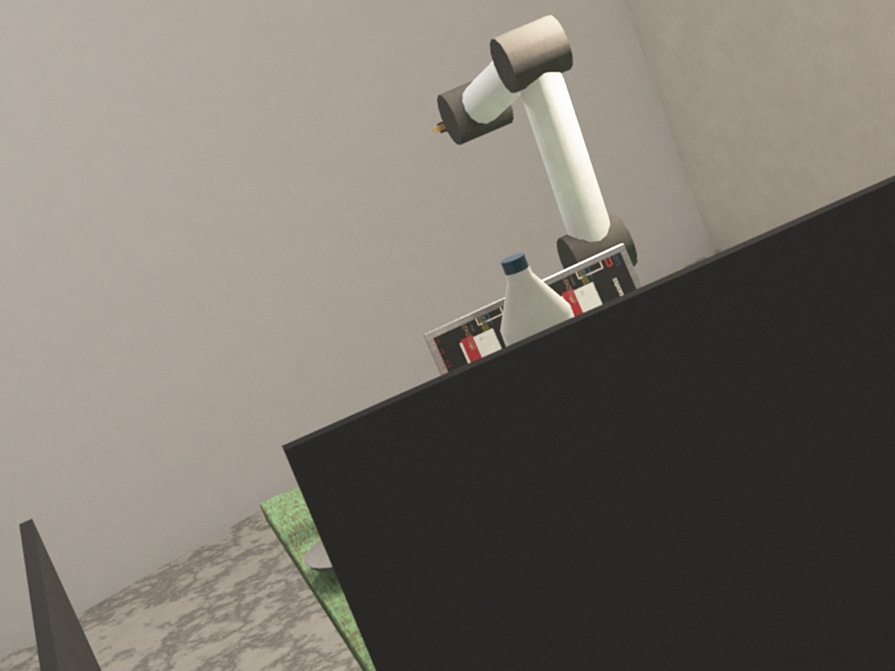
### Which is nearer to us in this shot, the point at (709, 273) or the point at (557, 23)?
The point at (709, 273) is closest.

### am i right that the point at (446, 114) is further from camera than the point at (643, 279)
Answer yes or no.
No.

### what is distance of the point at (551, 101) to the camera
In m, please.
About 2.72 m from the camera.

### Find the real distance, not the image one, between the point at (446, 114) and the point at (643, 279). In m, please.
It comes to 3.35 m.

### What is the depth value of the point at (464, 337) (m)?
Roughly 2.65 m.

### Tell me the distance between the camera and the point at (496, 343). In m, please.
The camera is 2.66 m from the point at (496, 343).

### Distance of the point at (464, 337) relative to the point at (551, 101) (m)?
Close to 0.35 m.

